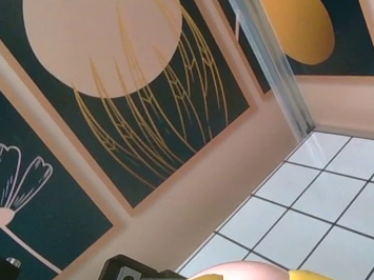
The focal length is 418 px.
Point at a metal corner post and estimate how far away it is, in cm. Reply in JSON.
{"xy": [249, 12], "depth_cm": 80.3}
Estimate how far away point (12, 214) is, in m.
0.612
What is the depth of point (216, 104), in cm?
80.8
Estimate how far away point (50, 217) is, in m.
0.644
